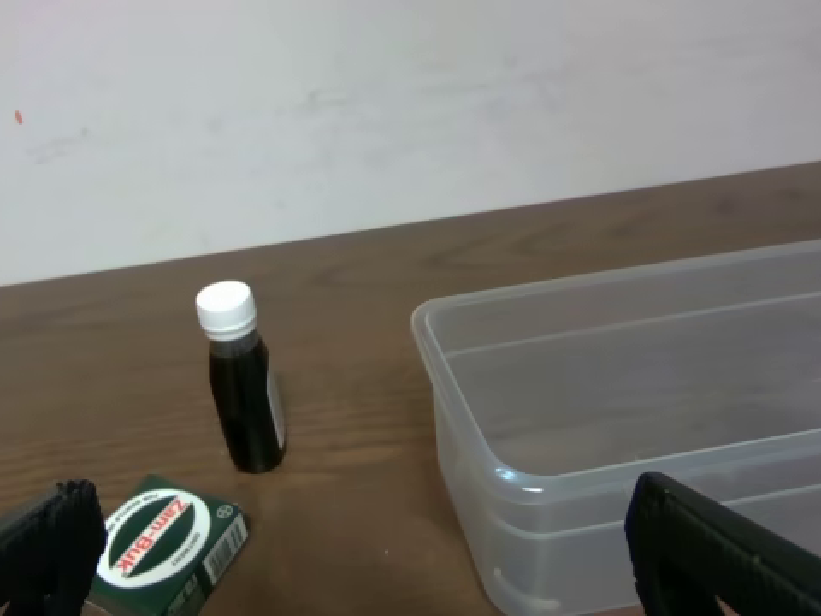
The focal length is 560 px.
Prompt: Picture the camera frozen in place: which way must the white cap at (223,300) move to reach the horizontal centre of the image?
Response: Right.

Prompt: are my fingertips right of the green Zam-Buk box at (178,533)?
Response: Yes.

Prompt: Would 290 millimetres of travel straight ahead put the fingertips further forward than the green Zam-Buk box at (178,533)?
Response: Yes.

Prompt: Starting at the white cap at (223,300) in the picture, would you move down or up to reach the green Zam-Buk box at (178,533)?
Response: Down.

